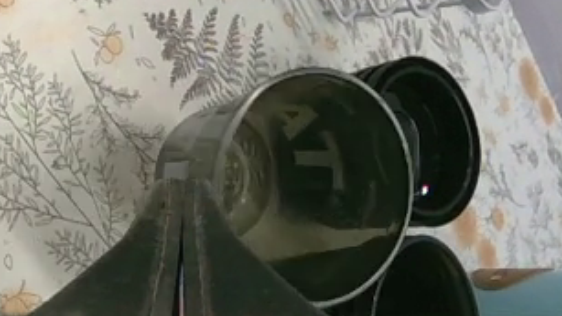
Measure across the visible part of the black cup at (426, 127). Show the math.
True span ≈ 8.8 cm
Edges: (401, 59), (459, 212)
Span in the image = √((459 - 401)² + (212 - 59)²) = 164 px
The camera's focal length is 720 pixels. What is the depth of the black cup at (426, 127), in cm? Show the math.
Distance = focal length × true span / span in the image = 720 × 8.8 / 164 = 38.6 cm
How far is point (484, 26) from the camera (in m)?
0.635
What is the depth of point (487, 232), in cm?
57.5
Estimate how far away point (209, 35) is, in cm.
40.4
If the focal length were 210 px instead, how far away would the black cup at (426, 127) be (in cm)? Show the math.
Distance = focal length × true span / span in the image = 210 × 8.8 / 164 = 11.3 cm
